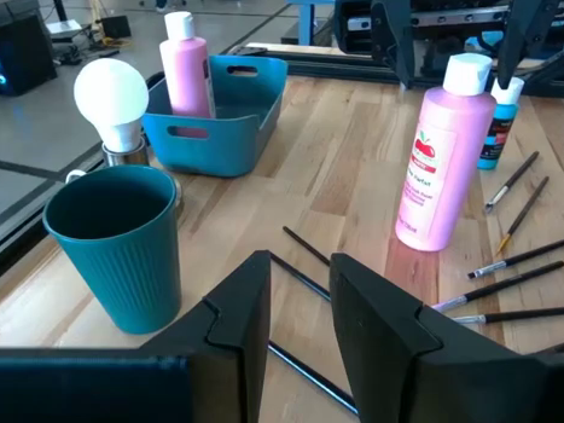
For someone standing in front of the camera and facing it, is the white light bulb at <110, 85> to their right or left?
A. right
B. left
A.
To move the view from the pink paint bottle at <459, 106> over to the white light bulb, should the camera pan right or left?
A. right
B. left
B.
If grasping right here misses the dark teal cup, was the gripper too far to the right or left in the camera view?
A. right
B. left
A.
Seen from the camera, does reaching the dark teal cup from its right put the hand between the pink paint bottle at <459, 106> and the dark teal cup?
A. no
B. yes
B.
